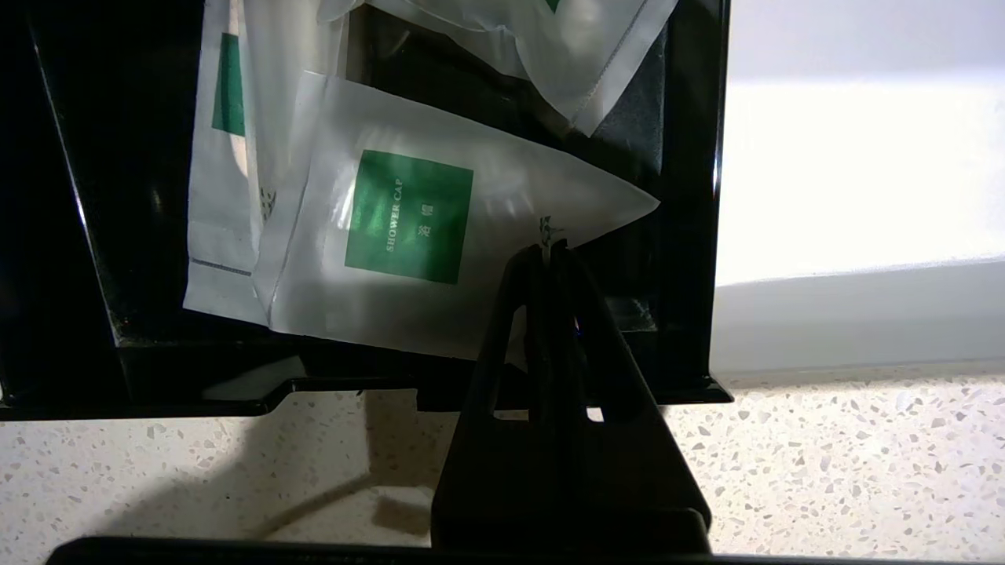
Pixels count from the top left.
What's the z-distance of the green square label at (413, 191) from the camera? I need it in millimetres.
The green square label at (413, 191) sits about 143 millimetres away.
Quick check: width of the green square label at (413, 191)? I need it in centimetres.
I'd put it at 3 centimetres.
